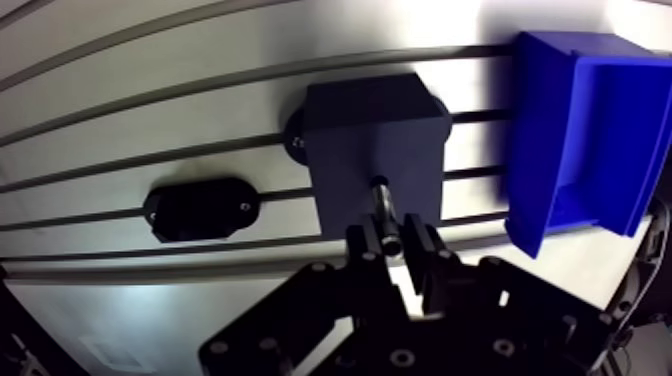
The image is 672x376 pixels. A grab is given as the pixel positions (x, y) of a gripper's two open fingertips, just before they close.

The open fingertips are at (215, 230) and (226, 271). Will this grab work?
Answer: No

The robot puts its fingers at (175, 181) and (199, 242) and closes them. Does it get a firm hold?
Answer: Yes

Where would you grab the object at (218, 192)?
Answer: [[153, 183], [226, 244]]

